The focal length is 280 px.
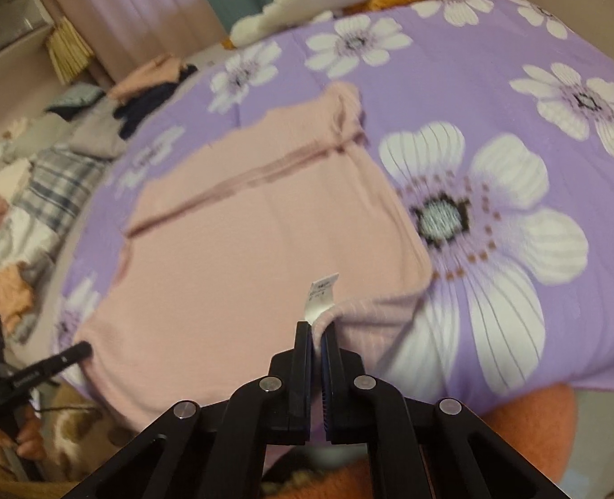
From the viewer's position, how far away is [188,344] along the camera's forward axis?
19.2 centimetres

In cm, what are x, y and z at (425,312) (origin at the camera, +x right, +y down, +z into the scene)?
(7.1, 3.8, 15.3)

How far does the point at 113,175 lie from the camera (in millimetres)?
695

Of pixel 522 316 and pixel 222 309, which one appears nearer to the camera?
pixel 522 316

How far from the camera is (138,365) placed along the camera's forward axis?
0.651 ft

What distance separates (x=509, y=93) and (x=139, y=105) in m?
0.969

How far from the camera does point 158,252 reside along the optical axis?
1.003 feet

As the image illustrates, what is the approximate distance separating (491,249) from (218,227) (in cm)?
25.1

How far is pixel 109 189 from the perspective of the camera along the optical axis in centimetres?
63.8

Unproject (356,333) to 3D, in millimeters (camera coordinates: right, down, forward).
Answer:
(23, 39, 124)

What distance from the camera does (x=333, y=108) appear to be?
0.309 meters

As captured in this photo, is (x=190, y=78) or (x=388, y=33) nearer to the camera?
(x=388, y=33)

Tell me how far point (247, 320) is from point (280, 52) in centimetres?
62.6

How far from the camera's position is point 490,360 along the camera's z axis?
12.4cm

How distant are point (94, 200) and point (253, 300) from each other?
2.679 ft

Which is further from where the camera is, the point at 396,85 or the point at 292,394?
the point at 396,85

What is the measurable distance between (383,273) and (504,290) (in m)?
0.081

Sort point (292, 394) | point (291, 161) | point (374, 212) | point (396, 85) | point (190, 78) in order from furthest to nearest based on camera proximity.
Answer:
point (190, 78), point (396, 85), point (291, 161), point (374, 212), point (292, 394)

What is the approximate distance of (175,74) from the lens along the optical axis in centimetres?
68.3

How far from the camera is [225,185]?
1.049ft

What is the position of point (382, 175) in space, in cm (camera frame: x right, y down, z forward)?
(6.2, -6.1, 21.7)

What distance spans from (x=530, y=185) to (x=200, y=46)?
1631 millimetres

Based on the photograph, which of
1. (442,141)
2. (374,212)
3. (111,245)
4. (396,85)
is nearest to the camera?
(374,212)
